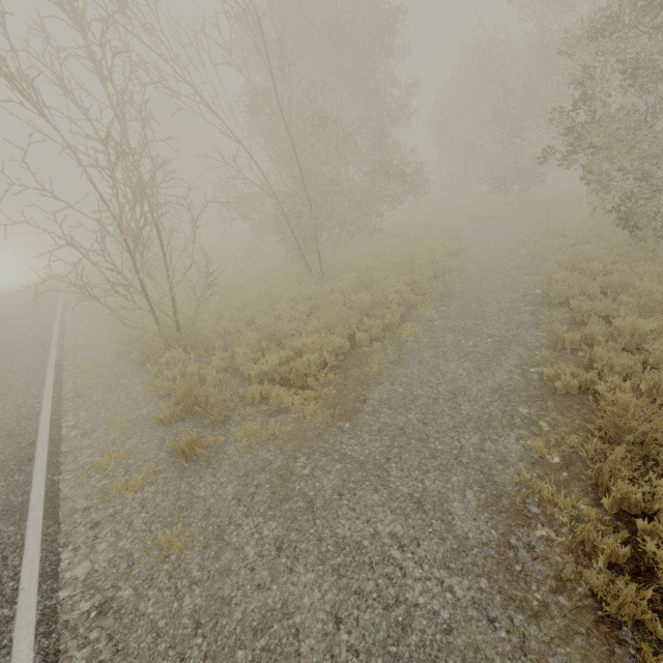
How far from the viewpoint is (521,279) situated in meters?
11.1

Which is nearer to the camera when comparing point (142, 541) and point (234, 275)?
point (142, 541)

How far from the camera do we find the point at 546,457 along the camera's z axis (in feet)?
15.4

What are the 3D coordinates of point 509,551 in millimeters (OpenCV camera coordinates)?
(1965, 2434, 3666)

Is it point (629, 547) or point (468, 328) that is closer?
point (629, 547)

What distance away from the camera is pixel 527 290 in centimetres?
1018

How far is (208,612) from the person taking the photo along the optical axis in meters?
3.40

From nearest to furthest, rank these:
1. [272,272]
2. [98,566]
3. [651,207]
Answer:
[98,566] < [651,207] < [272,272]

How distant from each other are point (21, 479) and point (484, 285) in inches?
486

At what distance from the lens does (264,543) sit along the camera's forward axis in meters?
3.98

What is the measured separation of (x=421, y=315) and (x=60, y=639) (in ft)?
29.6

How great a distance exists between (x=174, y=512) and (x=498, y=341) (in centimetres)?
721

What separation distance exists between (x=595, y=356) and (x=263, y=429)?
6537 millimetres

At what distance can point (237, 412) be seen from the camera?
6.46 meters

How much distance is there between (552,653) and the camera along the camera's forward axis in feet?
9.23

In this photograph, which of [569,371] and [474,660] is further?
[569,371]

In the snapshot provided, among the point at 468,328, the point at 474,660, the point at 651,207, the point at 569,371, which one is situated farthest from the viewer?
the point at 651,207

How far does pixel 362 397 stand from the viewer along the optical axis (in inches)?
258

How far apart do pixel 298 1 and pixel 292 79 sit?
3.05 m

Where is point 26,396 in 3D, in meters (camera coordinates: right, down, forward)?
(-7.40, 1.57, 8.04)

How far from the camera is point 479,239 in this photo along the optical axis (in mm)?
17109
